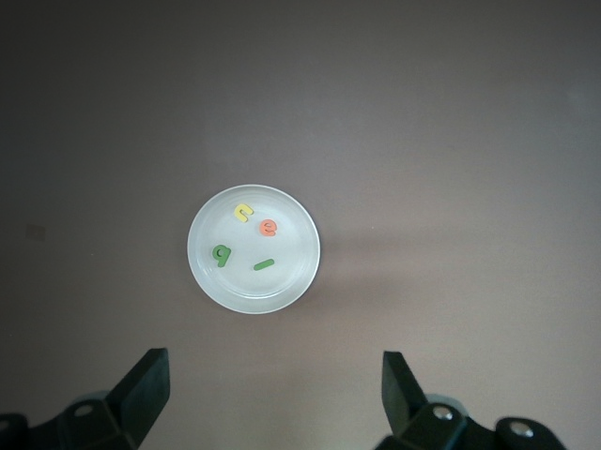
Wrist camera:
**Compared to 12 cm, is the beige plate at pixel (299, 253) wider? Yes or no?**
Yes.

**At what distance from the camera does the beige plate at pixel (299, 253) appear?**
Relative to the camera, the beige plate at pixel (299, 253) sits at a depth of 56.0 cm.

